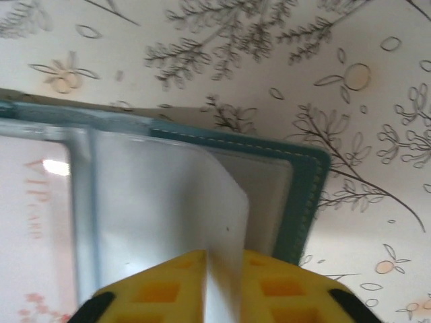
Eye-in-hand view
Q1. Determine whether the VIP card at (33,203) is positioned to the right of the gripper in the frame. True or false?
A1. false

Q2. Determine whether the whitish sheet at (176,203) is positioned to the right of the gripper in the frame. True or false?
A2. false

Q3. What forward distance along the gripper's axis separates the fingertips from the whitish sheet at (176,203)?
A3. The whitish sheet at (176,203) is 0.4 inches ahead.

